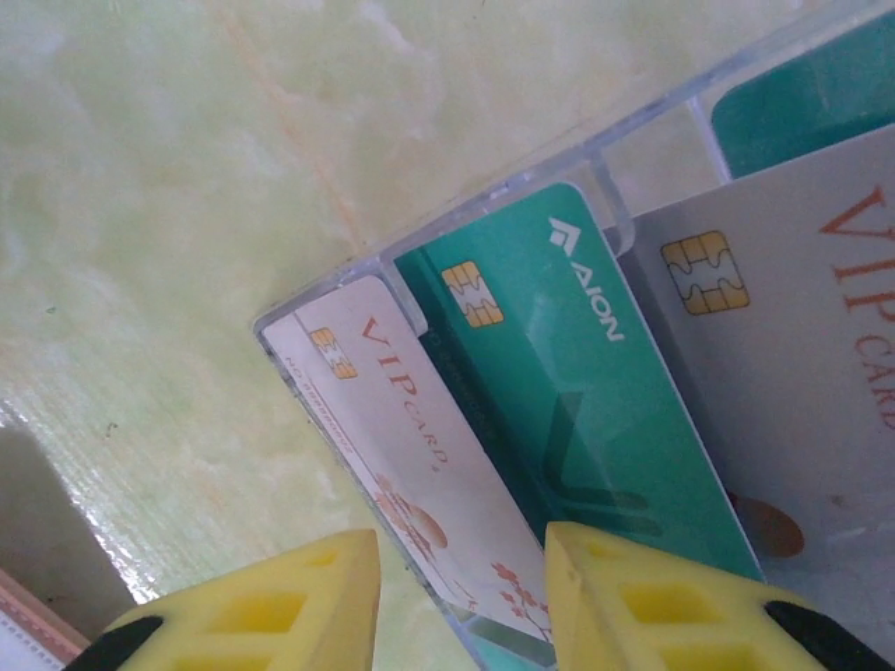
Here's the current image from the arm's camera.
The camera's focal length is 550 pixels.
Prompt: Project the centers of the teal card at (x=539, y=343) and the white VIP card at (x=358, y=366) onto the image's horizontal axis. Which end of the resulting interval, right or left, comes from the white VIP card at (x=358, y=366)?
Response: left

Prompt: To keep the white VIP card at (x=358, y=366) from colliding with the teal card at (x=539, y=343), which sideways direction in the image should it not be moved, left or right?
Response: right

